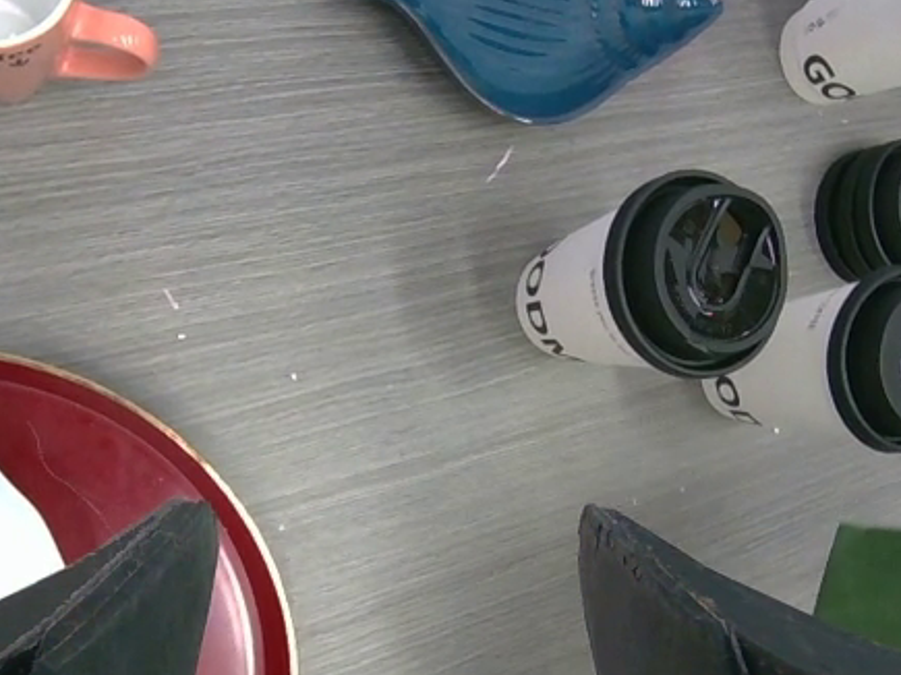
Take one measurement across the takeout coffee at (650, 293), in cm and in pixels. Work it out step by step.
True size ≈ 8.3 cm
Edge pixels: (638, 368), (671, 174)
Size in the image = sqrt((671 - 638)^2 + (368 - 174)^2) = 197 px
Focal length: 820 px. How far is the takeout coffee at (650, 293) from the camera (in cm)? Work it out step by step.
Distance from the camera = focal length * true size / size in the image = 820 * 8.3 / 197 = 34.5 cm
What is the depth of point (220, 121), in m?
0.380
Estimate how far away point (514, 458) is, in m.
0.439
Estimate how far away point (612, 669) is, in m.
0.125
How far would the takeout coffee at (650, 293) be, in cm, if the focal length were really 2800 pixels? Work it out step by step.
Distance from the camera = focal length * true size / size in the image = 2800 * 8.3 / 197 = 118.0 cm
